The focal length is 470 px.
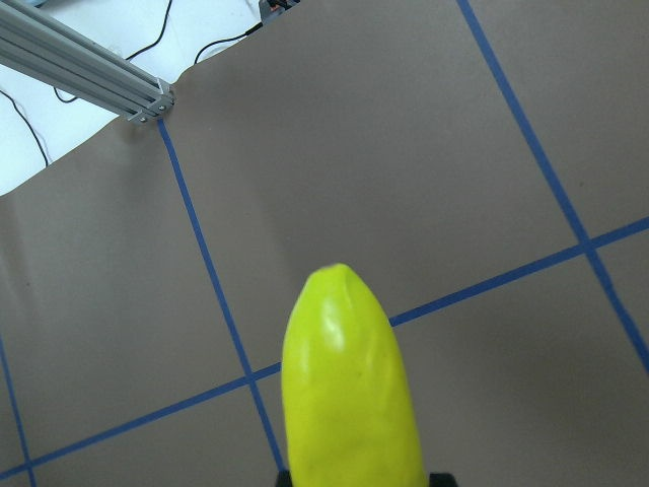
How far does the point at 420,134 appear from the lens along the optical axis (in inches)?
19.59

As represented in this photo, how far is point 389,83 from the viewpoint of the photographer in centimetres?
51.3

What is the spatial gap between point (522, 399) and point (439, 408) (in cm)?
8.0

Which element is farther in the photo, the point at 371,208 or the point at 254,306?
the point at 254,306

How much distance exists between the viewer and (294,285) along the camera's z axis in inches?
21.28

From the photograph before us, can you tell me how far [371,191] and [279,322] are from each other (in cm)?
18.5

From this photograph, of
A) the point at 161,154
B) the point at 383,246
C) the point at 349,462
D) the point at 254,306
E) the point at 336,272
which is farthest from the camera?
the point at 161,154

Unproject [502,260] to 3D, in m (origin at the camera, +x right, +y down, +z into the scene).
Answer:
(0.175, 0.018, 0.462)

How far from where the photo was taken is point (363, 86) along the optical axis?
1.717 feet

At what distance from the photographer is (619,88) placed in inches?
17.07

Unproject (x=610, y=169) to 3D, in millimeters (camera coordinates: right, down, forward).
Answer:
(265, -67, 433)

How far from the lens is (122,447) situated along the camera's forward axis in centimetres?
61.6

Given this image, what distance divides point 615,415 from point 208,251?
46.3cm

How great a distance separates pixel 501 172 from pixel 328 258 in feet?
0.665

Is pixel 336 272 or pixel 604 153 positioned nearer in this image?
pixel 336 272

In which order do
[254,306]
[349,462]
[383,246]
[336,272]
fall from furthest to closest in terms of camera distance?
[254,306] → [383,246] → [336,272] → [349,462]

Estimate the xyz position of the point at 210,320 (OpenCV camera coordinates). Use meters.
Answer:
(-0.142, 0.097, 0.579)

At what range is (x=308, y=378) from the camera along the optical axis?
0.130 m

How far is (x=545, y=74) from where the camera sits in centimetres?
45.7

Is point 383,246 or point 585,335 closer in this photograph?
point 585,335

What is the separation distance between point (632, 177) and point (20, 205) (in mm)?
798

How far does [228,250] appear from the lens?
1.884ft

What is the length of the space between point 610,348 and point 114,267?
0.592 meters
